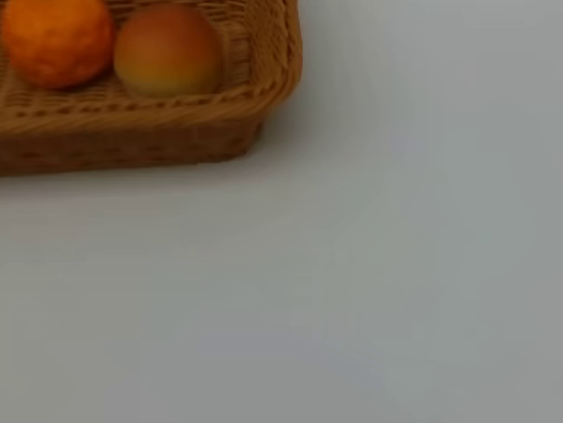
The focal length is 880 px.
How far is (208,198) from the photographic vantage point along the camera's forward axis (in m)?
0.54

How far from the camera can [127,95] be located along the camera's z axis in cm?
58.2

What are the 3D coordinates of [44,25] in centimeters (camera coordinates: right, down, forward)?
(-14.8, -11.6, 55.6)

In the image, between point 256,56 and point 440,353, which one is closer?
point 440,353

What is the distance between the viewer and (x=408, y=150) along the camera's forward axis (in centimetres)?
55.3

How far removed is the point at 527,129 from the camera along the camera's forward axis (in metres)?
0.56

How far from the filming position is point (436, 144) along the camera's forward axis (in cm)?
55.4

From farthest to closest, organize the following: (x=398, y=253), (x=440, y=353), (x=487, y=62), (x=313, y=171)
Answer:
(x=487, y=62) → (x=313, y=171) → (x=398, y=253) → (x=440, y=353)

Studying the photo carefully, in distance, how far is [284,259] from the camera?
1.631ft

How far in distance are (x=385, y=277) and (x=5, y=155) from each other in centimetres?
23.7

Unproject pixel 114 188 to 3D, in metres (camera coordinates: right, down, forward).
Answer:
(-0.104, -0.014, 0.549)

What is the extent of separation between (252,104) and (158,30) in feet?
0.34

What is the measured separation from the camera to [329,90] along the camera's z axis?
60.1 cm

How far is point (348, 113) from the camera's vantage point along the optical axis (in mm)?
582

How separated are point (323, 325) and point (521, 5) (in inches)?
12.69

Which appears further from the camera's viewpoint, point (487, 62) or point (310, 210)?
point (487, 62)

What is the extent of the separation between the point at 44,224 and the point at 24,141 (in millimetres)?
53
